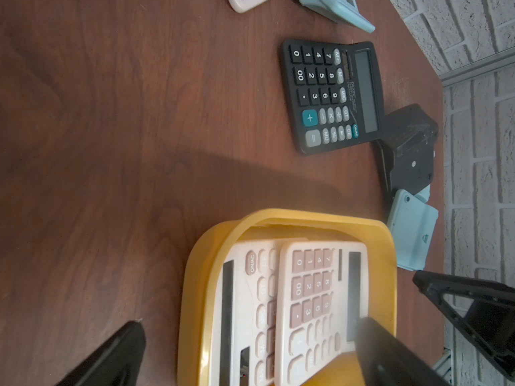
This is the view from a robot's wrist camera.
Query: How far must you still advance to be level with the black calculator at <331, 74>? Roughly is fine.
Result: That'd be 24 cm.
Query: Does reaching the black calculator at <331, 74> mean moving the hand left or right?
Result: Right.
